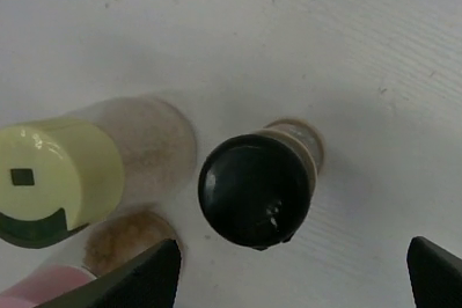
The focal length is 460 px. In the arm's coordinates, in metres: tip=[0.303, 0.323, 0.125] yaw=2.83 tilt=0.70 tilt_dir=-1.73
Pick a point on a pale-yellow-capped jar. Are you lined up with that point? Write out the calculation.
Pale-yellow-capped jar: pixel (49, 177)
Where the gripper would land if it went straight down: (296, 232)
Offset right in the image ≈ -0.088 m
Offset up in the image ≈ 0.017 m
Image right, in the arm's axes = (cos(yaw), sin(yaw)) = (cos(2.83), sin(2.83)) = (-0.952, 0.307)
Image up, in the arm's axes = (-sin(yaw), cos(yaw)) = (-0.307, -0.952)
Move = offset right × image right + offset up × image up = -0.088 × (-0.952, 0.307) + 0.017 × (-0.307, -0.952) = (0.079, -0.043) m
Target = tip + move = (0.303, 0.323) + (0.079, -0.043) = (0.382, 0.280) m
Length of the move = √(0.079² + (-0.043)²) = 0.090 m
Lined up (within 0.02 m)? 0.090 ≥ 0.02, so no
